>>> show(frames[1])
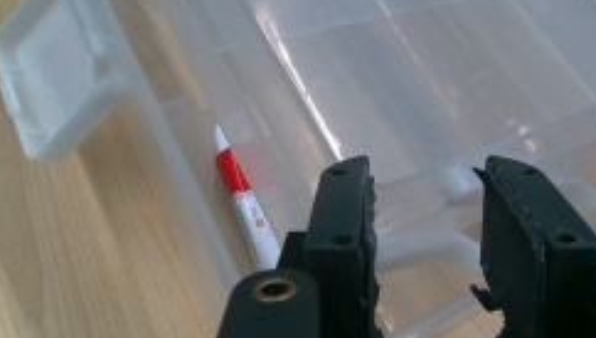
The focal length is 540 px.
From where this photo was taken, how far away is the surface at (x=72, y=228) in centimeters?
26.0 cm
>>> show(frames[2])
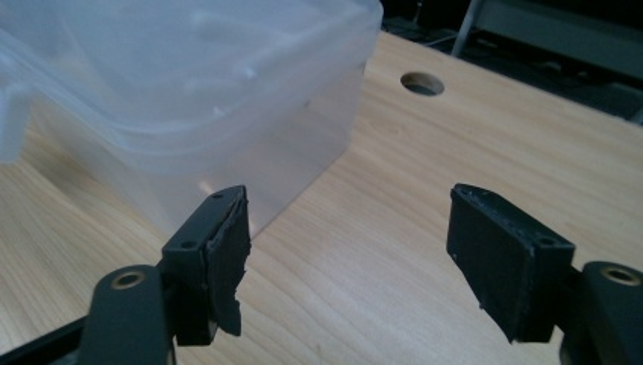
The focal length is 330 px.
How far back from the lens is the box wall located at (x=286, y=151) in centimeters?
20.8 cm
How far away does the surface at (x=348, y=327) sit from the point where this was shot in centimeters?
18.9 cm
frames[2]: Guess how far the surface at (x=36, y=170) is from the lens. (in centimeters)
24.9 cm
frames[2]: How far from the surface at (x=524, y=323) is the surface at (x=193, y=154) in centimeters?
12.6 cm
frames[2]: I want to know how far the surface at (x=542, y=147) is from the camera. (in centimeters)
30.9 cm
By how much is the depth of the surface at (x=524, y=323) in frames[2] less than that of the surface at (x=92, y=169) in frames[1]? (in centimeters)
20.9 cm
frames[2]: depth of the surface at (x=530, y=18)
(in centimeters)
133.6 cm
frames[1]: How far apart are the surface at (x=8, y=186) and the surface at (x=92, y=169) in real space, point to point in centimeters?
3.5 cm
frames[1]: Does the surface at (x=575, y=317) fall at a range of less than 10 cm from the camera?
Yes
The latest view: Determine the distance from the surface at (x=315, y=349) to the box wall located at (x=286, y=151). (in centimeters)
11.6 cm
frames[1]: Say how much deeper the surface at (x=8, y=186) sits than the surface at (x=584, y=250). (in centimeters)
19.9 cm
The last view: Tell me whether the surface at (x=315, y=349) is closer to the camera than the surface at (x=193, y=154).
No
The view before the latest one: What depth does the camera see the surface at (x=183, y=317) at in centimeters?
24.3 cm
